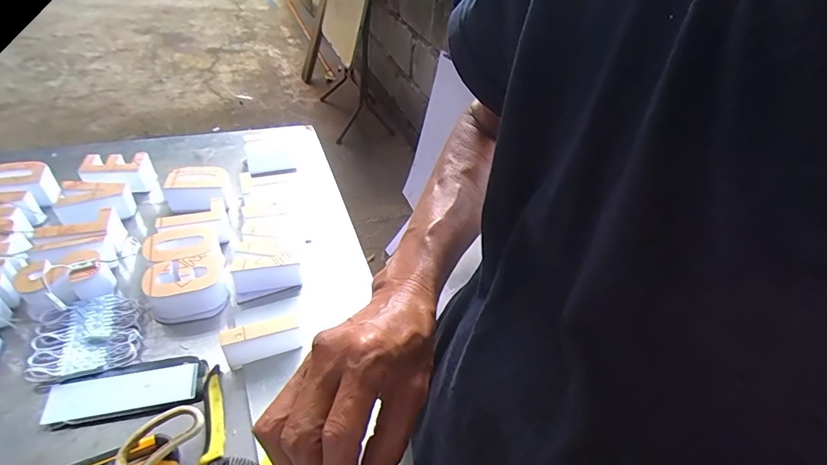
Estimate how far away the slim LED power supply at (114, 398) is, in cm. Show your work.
Edge pixels: (43, 410), (203, 378)
Real size ≈ 16.9 cm
Size in pixels = √((203 − 43)² + (410 − 378)²) = 163 px
Focal length ≈ 440 px
Distance = focal length × real size / size in pixels = 440 × 16.9 / 163 = 45.6 cm
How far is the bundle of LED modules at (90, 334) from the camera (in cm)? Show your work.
Edge pixels: (24, 369), (143, 338)
Real size ≈ 13.7 cm
Size in pixels = √((143 − 24)² + (369 − 338)²) = 123 px
Distance = focal length × real size / size in pixels = 440 × 13.7 / 123 = 49.0 cm
